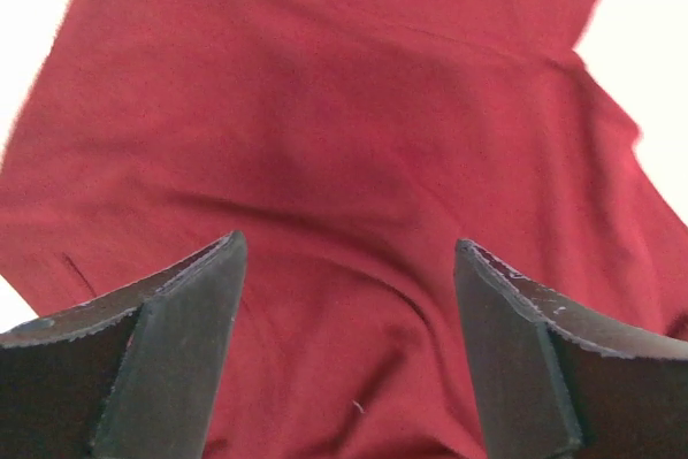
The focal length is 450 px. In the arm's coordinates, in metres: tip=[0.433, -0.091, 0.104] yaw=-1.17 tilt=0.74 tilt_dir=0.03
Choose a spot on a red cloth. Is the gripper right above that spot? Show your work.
Red cloth: at (361, 92)
Spot straight below the gripper: (302, 196)
Gap right in the image ~ 0.031 m
Gap up in the image ~ 0.052 m
Image right, in the arm's axes = (cos(yaw), sin(yaw)) = (cos(-1.17), sin(-1.17)) = (0.390, -0.921)
Image up, in the arm's axes = (-sin(yaw), cos(yaw)) = (0.921, 0.390)
Move = gap right * image right + gap up * image up = 0.031 * (0.390, -0.921) + 0.052 * (0.921, 0.390) = (0.060, -0.008) m
Goal = tip + move = (0.433, -0.091) + (0.060, -0.008) = (0.493, -0.099) m
Length of the move = sqrt(0.060**2 + (-0.008)**2) = 0.061 m
Lined up (within 0.02 m)? 0.061 >= 0.02, so no
